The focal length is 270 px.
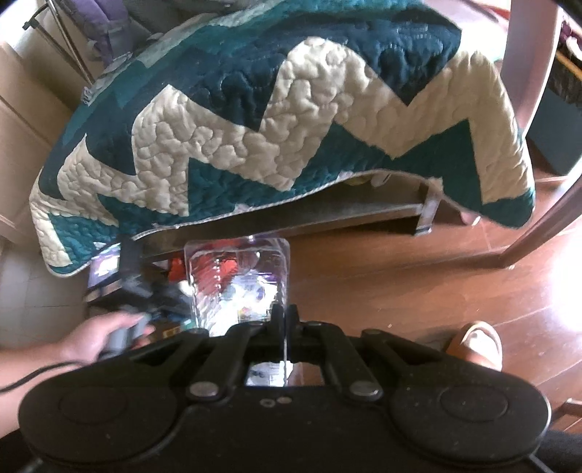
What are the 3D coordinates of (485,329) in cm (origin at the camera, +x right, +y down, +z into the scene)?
(33.1, 13.6, 34.3)

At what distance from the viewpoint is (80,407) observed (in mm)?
39

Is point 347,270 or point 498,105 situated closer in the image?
point 498,105

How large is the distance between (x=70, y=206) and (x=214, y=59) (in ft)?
0.967

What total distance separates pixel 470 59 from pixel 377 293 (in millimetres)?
401

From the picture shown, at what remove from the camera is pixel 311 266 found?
0.524m

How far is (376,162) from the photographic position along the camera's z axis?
0.309 metres

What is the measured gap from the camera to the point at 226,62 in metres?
0.205

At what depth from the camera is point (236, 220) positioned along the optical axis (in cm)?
47.6

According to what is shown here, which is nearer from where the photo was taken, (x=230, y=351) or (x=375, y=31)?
(x=230, y=351)

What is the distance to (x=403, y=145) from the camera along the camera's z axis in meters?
0.269

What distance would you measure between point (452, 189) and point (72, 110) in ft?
3.236

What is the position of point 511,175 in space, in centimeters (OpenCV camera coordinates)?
(25.5, -8.0, 21.7)

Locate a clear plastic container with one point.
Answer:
(236, 277)

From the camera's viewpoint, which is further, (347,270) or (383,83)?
(347,270)

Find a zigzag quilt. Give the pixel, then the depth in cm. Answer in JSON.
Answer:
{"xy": [291, 120], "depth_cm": 22.4}

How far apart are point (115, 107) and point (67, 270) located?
1.044ft

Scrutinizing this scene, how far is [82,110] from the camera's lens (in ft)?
1.096

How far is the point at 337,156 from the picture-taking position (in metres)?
0.279
